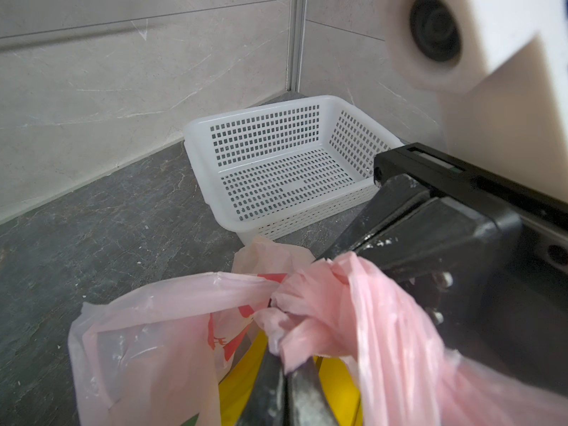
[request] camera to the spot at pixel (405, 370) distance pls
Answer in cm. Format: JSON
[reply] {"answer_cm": 6}
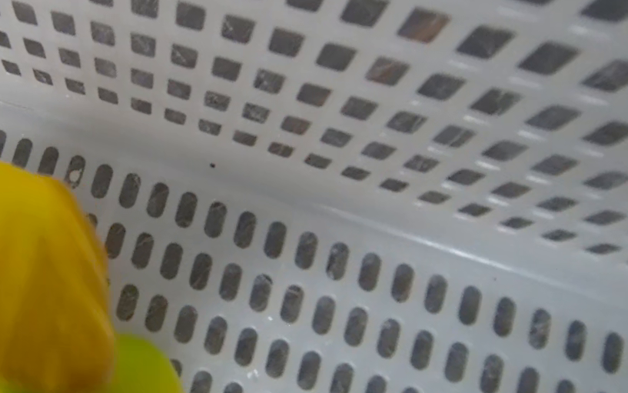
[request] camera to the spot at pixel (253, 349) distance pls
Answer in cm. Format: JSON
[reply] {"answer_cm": 16}
